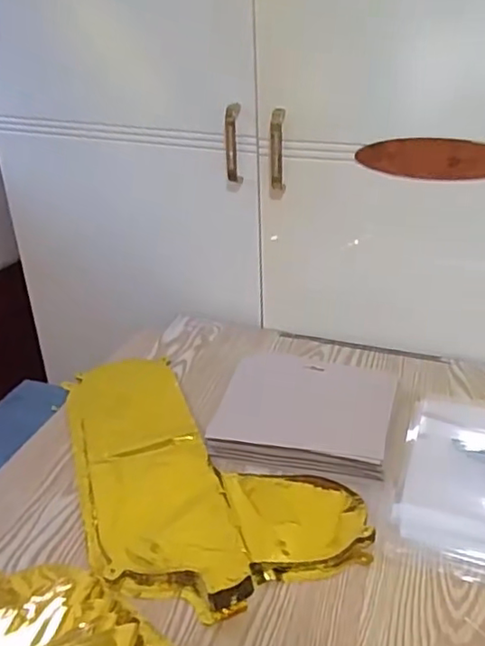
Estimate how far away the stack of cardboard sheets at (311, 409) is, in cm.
70.6
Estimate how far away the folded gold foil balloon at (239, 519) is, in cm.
65.6
